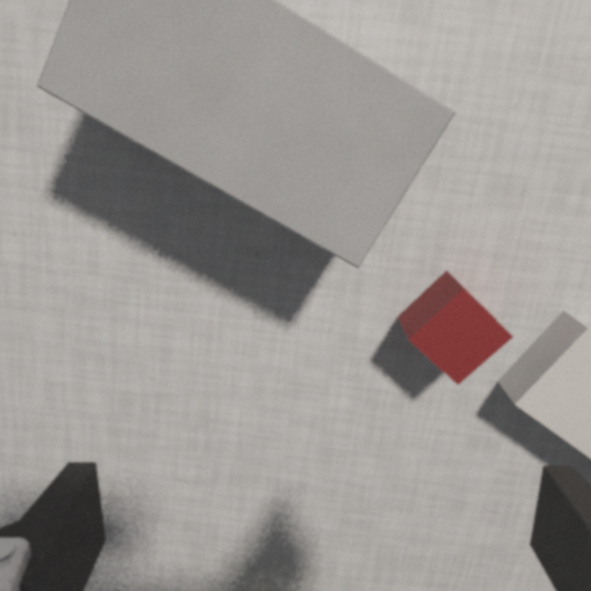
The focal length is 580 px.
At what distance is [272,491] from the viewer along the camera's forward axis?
0.877 feet

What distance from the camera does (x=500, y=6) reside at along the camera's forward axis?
20.9 centimetres

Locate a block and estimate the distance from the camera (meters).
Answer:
(241, 91), 0.167 meters

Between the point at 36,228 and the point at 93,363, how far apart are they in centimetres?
6.1

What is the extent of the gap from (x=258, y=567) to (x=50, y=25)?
251mm

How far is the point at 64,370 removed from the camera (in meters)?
0.251

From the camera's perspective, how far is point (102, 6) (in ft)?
0.529

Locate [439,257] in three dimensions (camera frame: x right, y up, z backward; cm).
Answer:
(5.8, 1.5, -23.5)

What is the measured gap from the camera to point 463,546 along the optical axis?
27.4cm

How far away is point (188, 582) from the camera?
0.929ft

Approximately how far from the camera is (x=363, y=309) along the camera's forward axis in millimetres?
241

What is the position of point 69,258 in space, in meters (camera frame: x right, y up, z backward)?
(-0.093, 0.015, -0.237)

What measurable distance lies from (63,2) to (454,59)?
0.465 ft

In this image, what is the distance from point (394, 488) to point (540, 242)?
126mm

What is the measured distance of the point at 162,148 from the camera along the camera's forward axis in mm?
172
